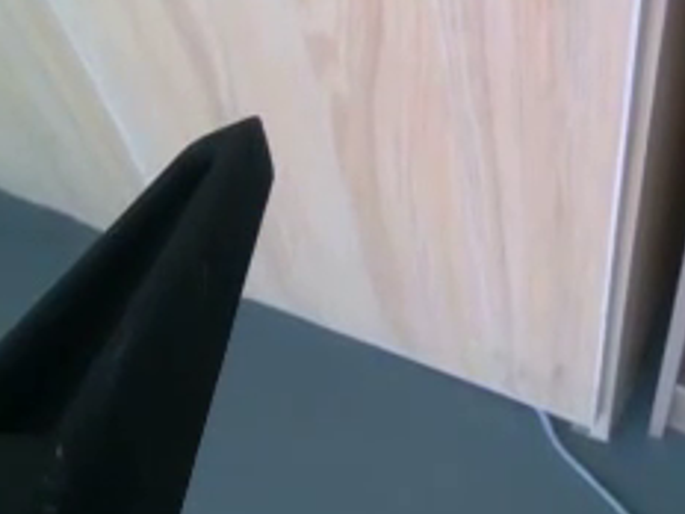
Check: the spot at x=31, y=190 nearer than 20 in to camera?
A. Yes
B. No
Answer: B.
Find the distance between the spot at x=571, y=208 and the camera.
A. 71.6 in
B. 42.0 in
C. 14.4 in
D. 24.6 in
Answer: D.
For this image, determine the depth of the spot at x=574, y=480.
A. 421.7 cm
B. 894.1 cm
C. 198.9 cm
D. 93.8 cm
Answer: D.
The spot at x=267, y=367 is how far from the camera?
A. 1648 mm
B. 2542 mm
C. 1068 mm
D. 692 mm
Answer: C.
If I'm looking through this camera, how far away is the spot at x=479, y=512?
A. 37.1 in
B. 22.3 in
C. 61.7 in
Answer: A.
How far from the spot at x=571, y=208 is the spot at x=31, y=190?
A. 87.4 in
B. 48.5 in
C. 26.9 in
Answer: C.
